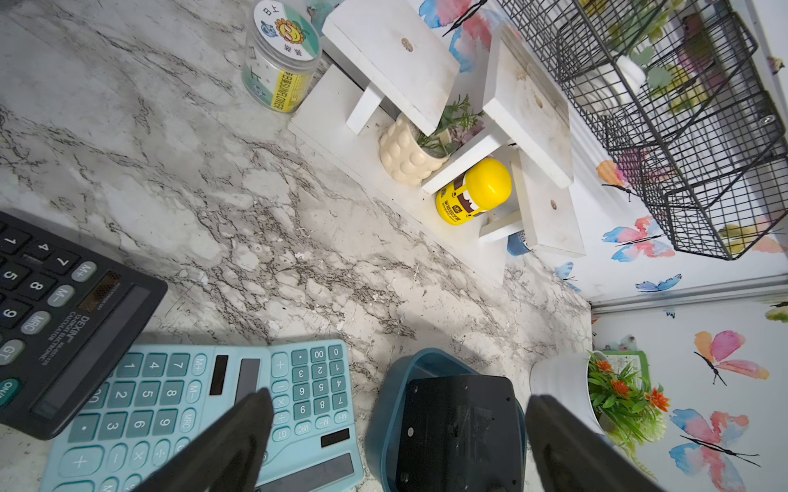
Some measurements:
**Suppose the small light-blue calculator @ (x=170, y=388) gets flicked horizontally so it leaves the picture as soon as possible. Does it go right or left?**
left

**If arms enter from the left and right edges of the photo and the nearer arm always does the grasp, should the left arm take the black calculator @ (x=78, y=304)?**
yes

